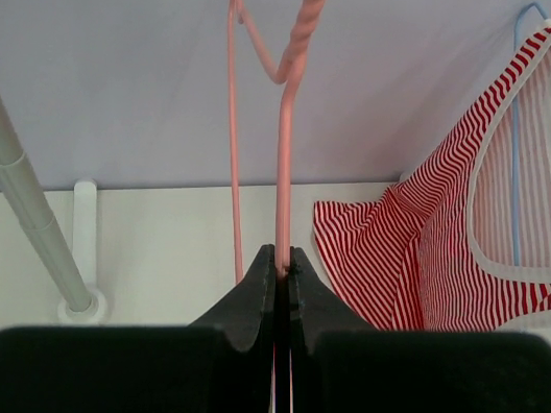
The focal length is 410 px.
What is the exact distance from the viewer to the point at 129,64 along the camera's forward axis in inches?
16.72

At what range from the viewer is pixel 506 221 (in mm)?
369

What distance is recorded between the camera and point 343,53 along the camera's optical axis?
45.5 cm

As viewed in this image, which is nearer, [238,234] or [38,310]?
[38,310]

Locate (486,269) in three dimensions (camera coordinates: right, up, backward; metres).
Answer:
(0.202, -0.060, -0.379)

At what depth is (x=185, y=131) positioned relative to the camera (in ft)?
1.75

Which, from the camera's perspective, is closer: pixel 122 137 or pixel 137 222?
pixel 122 137

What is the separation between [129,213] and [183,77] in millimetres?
243

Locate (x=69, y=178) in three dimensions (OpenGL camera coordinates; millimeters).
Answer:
(-291, 39, -584)

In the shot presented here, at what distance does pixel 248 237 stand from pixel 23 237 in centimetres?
30.7

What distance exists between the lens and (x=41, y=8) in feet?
1.17

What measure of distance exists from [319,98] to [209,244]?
26.3 cm

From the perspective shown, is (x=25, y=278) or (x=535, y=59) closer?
(x=535, y=59)

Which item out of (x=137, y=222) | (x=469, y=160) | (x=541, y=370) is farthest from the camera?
(x=137, y=222)

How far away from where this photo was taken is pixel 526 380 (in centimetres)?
3.1

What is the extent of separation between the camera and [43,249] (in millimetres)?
339

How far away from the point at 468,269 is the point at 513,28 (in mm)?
285

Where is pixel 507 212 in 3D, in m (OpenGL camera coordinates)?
(0.218, -0.005, -0.372)

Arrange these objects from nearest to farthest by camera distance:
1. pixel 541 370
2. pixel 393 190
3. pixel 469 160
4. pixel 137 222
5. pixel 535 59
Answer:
pixel 541 370 < pixel 535 59 < pixel 469 160 < pixel 137 222 < pixel 393 190

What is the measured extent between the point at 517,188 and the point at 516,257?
6.7 cm

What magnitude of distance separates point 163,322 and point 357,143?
37.7 centimetres

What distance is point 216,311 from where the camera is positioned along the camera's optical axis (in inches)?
3.51

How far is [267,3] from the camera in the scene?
15.15 inches
